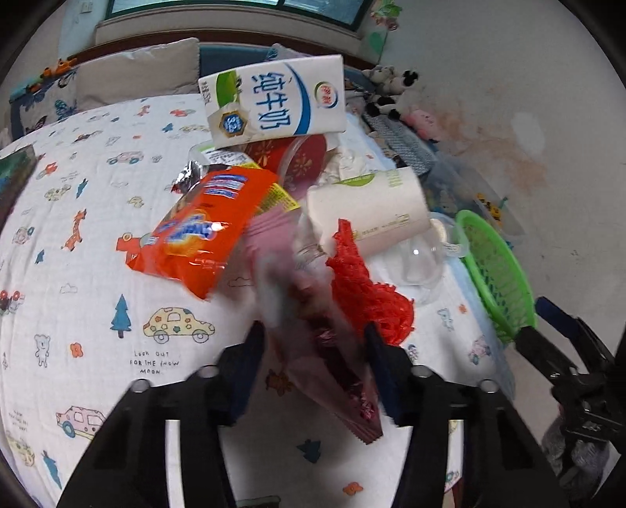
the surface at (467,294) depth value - 25.7 centimeters
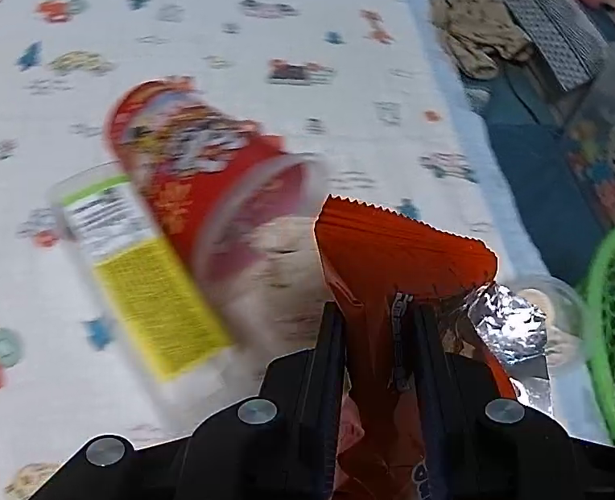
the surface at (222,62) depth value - 36.2 centimeters
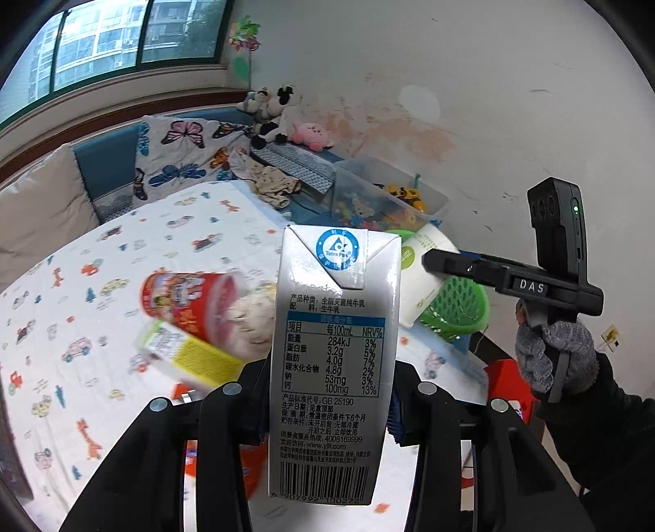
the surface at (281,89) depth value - 100.3 centimeters
